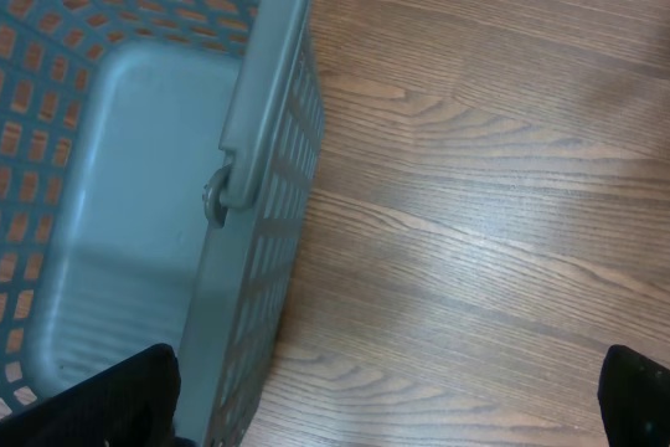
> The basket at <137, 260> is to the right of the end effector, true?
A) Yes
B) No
B
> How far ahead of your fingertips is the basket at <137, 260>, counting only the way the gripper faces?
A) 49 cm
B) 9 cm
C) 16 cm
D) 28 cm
D
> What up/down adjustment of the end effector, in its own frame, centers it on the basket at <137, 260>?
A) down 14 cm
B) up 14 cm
A
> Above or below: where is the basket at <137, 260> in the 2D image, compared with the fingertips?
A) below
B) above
B
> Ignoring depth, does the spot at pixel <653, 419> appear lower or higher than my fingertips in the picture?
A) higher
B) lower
B
